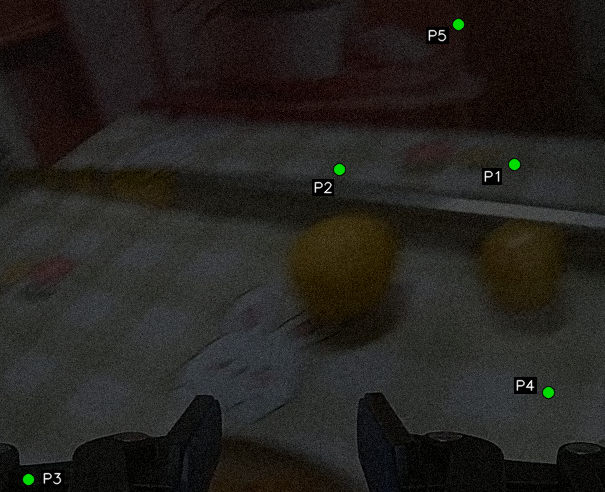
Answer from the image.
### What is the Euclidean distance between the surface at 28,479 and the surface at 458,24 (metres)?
0.664

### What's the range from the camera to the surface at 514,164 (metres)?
0.452

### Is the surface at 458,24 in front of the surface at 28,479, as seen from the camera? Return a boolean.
false

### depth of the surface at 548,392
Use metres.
0.277

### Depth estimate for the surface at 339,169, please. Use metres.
0.497

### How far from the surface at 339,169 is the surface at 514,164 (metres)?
0.137

